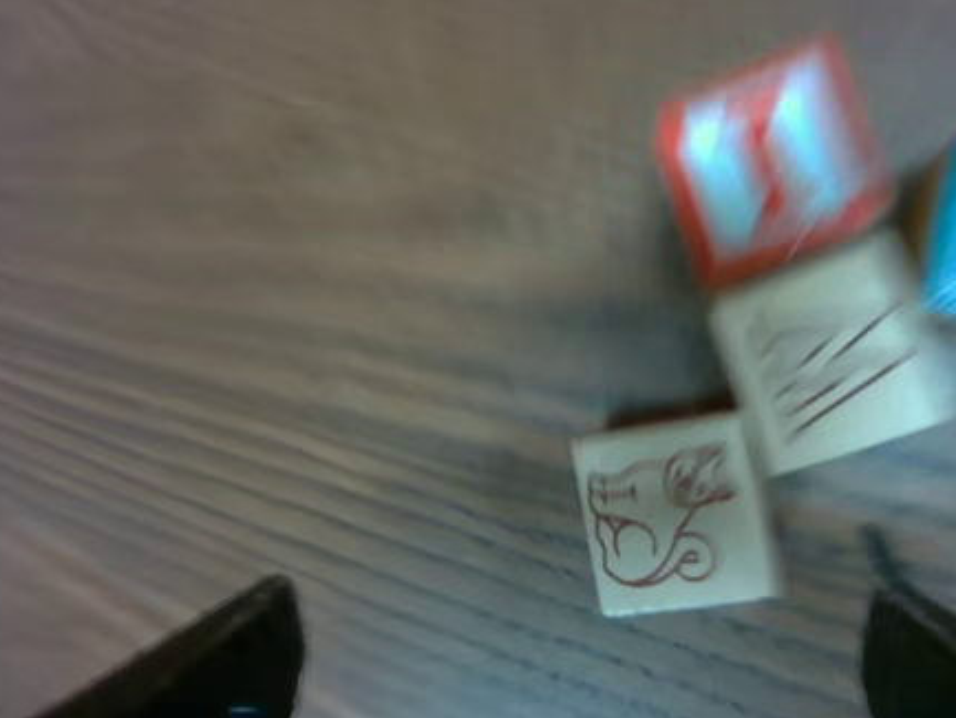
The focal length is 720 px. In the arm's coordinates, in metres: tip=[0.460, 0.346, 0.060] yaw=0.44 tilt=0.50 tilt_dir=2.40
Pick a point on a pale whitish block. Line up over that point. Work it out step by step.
Pale whitish block: pixel (665, 476)
Spot straight below the gripper: (612, 565)
Offset right in the picture: about 0.009 m
Offset up in the picture: about 0.015 m
Picture right, in the arm's axes = (cos(yaw), sin(yaw)) = (cos(0.44), sin(0.44)) = (0.905, 0.426)
Picture up, in the arm's axes = (-sin(yaw), cos(yaw)) = (-0.426, 0.905)
Move = offset right * picture right + offset up * picture up = 0.009 * (0.905, 0.426) + 0.015 * (-0.426, 0.905) = (0.002, 0.017) m
New position = tip + move = (0.460, 0.346) + (0.002, 0.017) = (0.462, 0.363) m
Length of the move = sqrt(0.002^2 + 0.017^2) = 0.017 m
Lined up before the move (within 0.02 m)? 0.017 < 0.02, so yes
